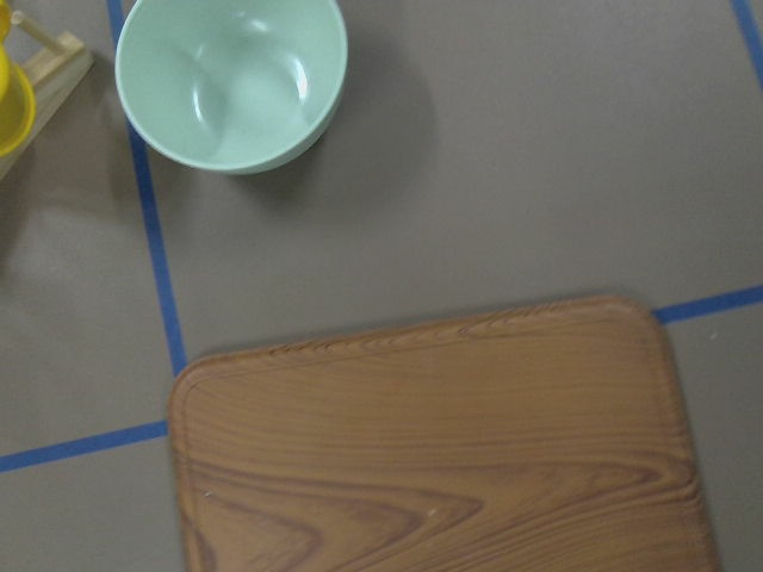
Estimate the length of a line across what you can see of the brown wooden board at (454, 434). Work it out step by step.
Real size ≈ 30.3 cm
Endpoints: (171, 434), (687, 434)
Apparent size = 687 − 171 = 516 px
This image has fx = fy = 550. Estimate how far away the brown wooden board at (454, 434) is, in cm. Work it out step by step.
Distance from the camera = focal length × real size / apparent size = 550 × 30.3 / 516 = 32.3 cm
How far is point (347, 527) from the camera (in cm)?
32.2
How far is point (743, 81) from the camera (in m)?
0.343
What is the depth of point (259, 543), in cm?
32.5
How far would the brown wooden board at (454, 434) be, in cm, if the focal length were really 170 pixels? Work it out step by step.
Distance from the camera = focal length × real size / apparent size = 170 × 30.3 / 516 = 10.0 cm
